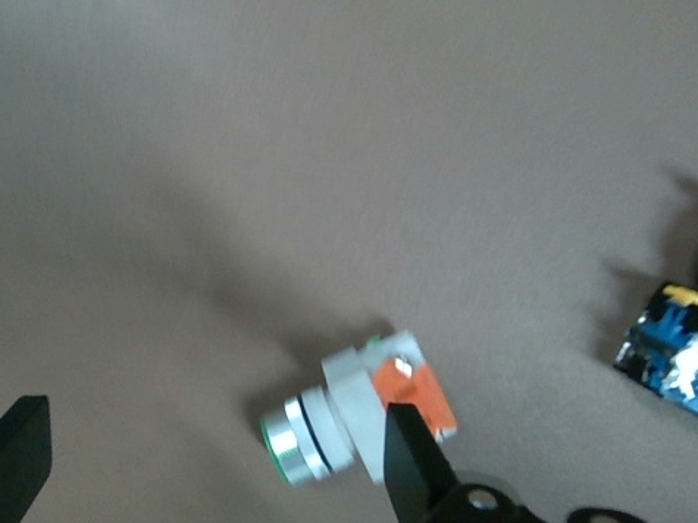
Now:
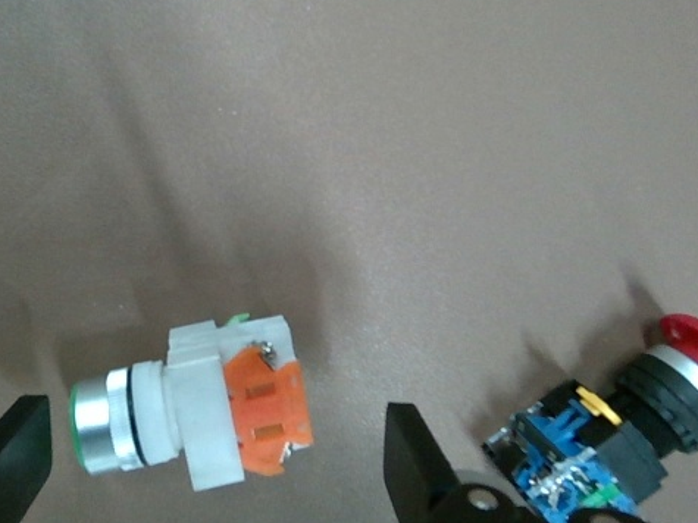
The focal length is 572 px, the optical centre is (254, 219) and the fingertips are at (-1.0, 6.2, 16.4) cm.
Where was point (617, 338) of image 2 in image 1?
[690, 230]
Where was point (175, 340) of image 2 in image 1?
[328, 367]
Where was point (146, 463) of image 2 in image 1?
[332, 471]
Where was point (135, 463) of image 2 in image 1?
[325, 472]
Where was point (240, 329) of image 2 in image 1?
[376, 348]
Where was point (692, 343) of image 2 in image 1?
out of view
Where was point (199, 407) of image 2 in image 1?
[361, 415]
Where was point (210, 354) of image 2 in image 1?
[359, 372]
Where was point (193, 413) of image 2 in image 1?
[358, 421]
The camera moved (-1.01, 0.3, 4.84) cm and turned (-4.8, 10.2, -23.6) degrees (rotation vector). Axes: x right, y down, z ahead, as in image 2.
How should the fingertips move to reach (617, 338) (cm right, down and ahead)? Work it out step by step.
In image 1: (690, 230)
Lens distortion: small
With the camera's turn undone = (690, 230) rotated by (4.8, -10.2, 23.6) degrees = (520, 320)
Shift in x = 520 - 617 = -97 px
Pixels from centre = 520 - 254 = 266 px
Depth = (focal length · move right - pixels from centre · move ahead) / shift = (572 · (-1.01) - 266 · 4.84) / (-97) = (-577.72 - 1287.44) / (-97) = -1865.16 / (-97) = 19.2 cm
Right of the camera ≈ 12.3 cm
Down from the camera ≈ 4.1 cm
Offset = (right, down, depth) - fingertips = (12.3, 4.1, 19.2) - (-1.0, 6.2, 16.4) = (13.3, -2.1, 2.8) cm
Between the fingers? no
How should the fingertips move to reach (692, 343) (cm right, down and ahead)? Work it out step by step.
In image 1: out of view, so can't triangulate
Depth by eye ≈ 17.5 cm
Right of the camera ≈ 13.6 cm
Down from the camera ≈ 3.8 cm
Offset = (right, down, depth) - fingertips = (13.6, 3.8, 17.5) - (-1.0, 6.2, 16.4) = (14.6, -2.4, 1.1) cm
Between the fingers? no
